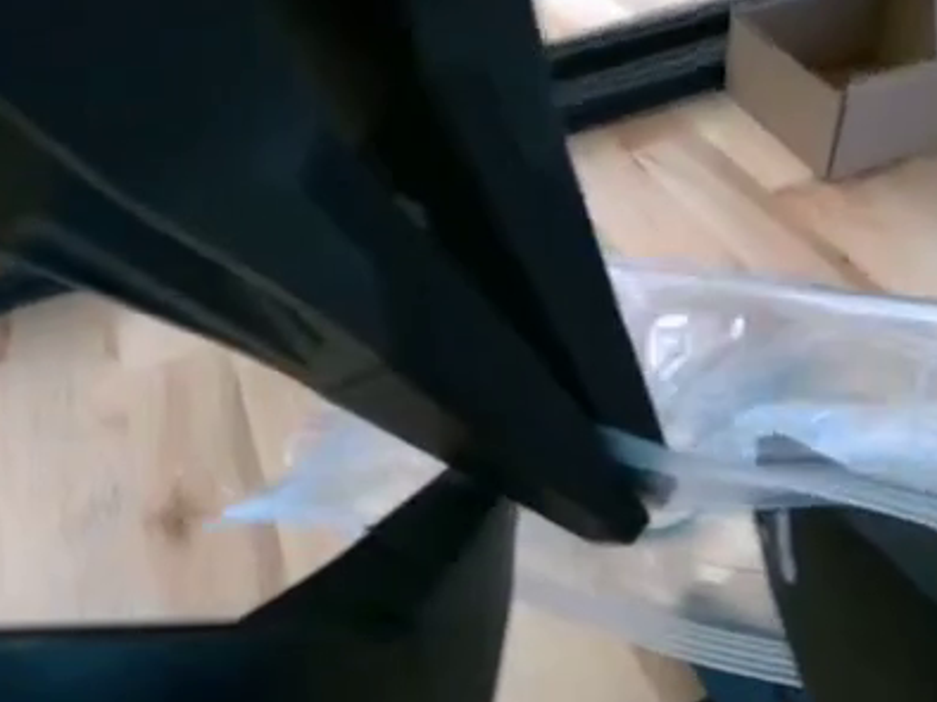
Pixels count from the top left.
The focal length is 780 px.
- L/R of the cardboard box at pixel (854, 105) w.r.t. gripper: Right.
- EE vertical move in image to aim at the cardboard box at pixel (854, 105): Up.
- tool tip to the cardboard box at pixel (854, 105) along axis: 28.4 centimeters.
